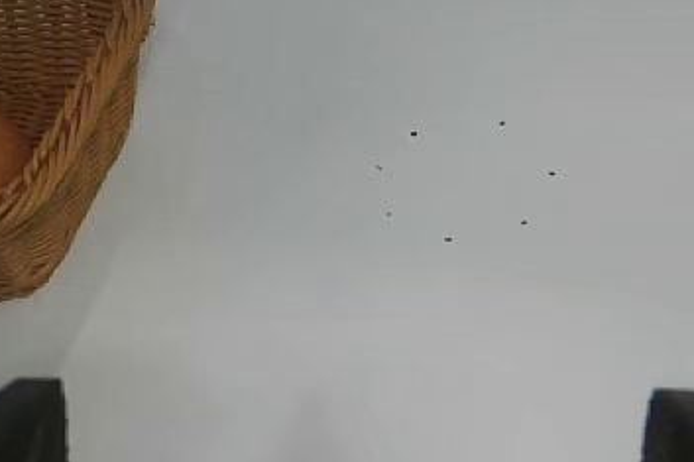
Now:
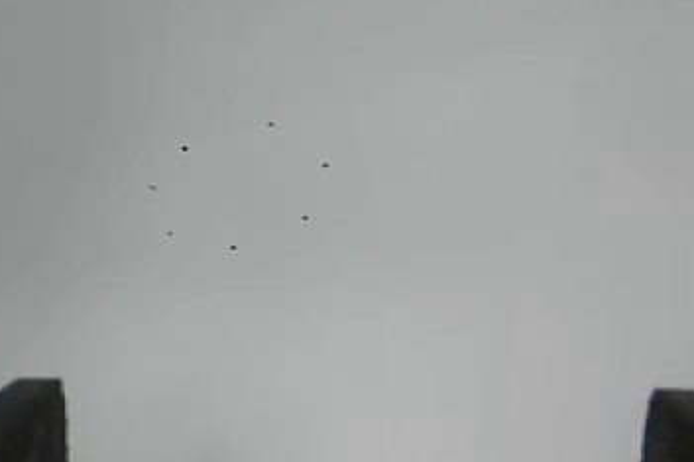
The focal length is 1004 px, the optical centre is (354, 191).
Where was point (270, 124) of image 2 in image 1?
[500, 124]
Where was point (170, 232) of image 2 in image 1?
[388, 213]
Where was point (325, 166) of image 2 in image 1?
[551, 174]
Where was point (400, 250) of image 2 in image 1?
[614, 272]
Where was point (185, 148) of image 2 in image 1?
[415, 133]
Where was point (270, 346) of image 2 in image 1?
[469, 342]
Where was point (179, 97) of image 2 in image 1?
[416, 83]
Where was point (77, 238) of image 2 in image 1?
[302, 203]
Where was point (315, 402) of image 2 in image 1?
[506, 405]
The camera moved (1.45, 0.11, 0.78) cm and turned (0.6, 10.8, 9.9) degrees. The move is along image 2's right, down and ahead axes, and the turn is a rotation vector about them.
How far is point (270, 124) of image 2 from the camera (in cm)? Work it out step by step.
Same point in image 1: (500, 124)
Lens distortion: small
Without the rotation = (500, 124) rotated by (-0.6, -10.8, -9.9) degrees = (298, 127)
Shift in x = 298 - 270 = 28 px
Pixels from centre = 298 - 354 = -56 px
Depth = (focal length × move right - pixels from centre × move ahead) / shift = (1004 × 1.45 - (-56) × 0.78) / 28 = (1455.8 - (-43.68)) / 28 = 1499.48 / 28 = 53.6 cm
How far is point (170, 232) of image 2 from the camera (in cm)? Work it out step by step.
Same point in image 1: (388, 213)
Lens distortion: small
Without the rotation = (388, 213) rotated by (-0.6, -10.8, -9.9) degrees = (203, 234)
Shift in x = 203 - 170 = 33 px
Pixels from centre = 203 - 354 = -151 px
Depth = (focal length × move right - pixels from centre × move ahead) / shift = (1004 × 1.45 - (-151) × 0.78) / 33 = (1455.8 - (-117.78)) / 33 = 1573.58 / 33 = 47.7 cm
